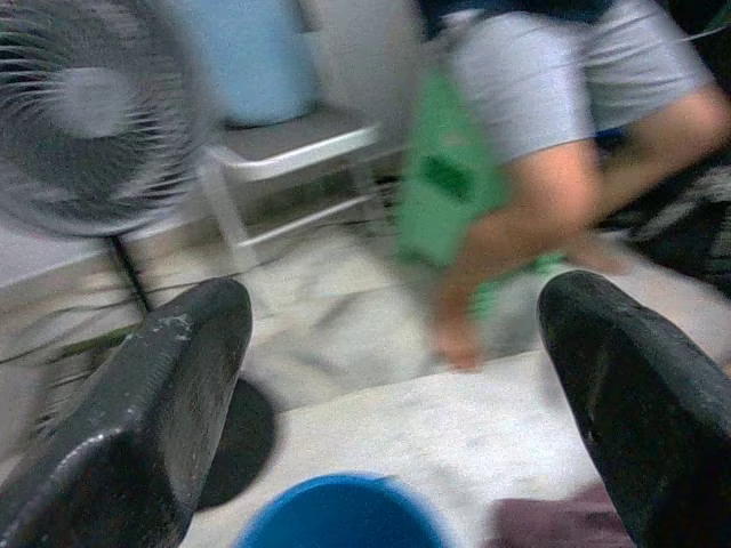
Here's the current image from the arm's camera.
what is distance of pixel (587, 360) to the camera about 8.1 cm
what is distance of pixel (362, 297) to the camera about 117.7 cm
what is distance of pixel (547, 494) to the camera about 80.8 cm
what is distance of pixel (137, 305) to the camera about 70.8 cm
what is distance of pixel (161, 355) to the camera about 6.4 cm
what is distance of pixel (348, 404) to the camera about 94.3 cm
